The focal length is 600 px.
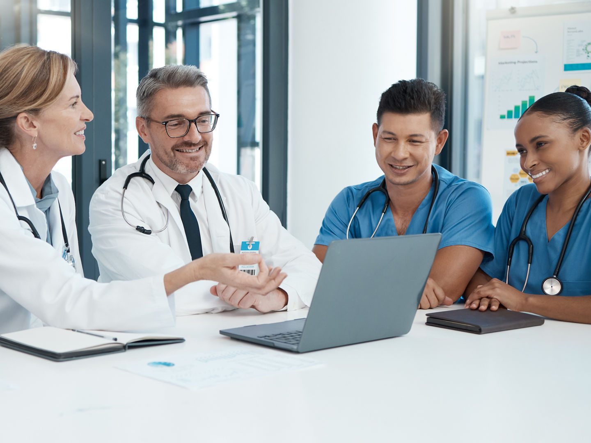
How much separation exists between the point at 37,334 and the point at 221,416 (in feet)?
1.84

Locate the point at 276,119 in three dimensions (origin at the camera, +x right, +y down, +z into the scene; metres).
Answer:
(-0.12, -0.63, 3.69)

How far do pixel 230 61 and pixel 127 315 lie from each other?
258cm

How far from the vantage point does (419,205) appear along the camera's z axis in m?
2.14

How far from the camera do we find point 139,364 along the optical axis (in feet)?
3.37

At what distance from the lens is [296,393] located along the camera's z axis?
894mm

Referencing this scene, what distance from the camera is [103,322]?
1263mm

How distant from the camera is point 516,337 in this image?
133 cm

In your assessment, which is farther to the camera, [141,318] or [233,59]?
[233,59]

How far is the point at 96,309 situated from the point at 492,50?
272 centimetres

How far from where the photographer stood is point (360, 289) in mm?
1174

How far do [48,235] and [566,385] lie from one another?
140cm

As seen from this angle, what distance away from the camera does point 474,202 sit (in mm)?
2041

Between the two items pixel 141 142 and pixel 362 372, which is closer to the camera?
pixel 362 372

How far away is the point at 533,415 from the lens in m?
0.82

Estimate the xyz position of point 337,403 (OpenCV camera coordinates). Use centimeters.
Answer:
(6, 26, 85)

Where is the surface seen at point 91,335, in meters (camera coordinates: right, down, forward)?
(-0.40, 0.22, 1.17)

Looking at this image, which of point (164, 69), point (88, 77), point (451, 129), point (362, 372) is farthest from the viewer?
point (451, 129)

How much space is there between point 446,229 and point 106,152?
164 cm

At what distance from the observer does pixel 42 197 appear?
1765 millimetres

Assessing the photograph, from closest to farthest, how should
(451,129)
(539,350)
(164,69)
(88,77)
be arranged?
(539,350) < (164,69) < (88,77) < (451,129)

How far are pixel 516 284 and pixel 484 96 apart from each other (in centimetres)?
168

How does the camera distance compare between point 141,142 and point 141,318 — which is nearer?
point 141,318
